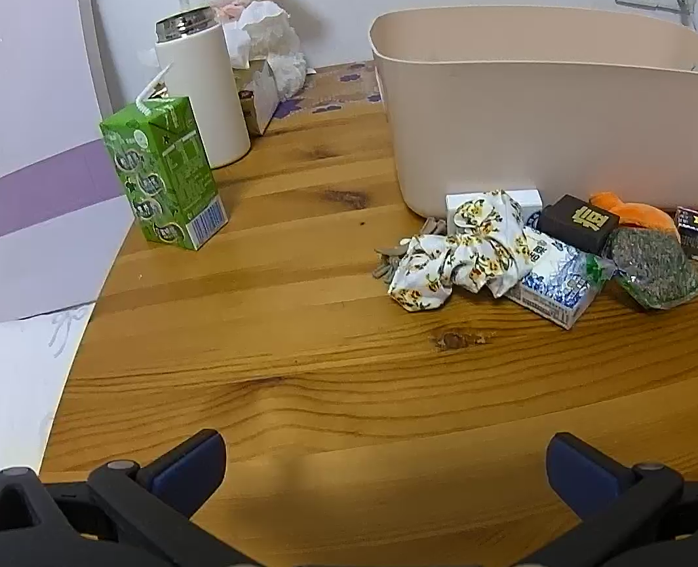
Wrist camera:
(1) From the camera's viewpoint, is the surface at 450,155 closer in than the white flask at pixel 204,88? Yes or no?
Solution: Yes.
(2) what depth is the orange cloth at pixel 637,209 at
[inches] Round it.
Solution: 11 in.
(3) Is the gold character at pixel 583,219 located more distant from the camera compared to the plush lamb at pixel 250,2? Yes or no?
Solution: No.
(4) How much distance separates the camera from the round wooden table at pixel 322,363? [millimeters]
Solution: 258 mm.
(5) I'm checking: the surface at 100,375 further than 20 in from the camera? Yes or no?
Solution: No.
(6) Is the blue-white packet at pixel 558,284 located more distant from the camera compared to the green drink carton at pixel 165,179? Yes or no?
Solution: No.
